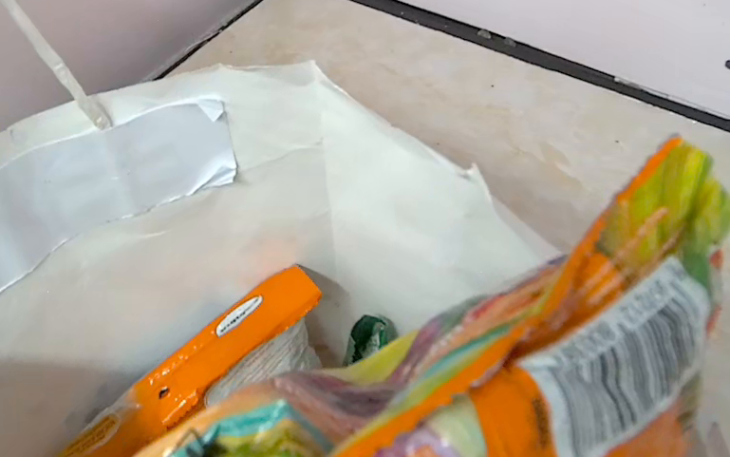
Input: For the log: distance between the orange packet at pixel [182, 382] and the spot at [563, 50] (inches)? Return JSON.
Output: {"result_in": 20}
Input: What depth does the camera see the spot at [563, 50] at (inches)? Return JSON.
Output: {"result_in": 25}
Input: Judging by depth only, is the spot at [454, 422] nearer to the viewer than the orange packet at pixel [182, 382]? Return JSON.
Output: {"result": true}
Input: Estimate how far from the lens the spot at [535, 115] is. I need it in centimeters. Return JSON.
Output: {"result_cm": 58}
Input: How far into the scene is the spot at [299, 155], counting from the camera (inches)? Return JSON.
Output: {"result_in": 9}
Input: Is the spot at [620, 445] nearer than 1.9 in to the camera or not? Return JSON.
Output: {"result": false}
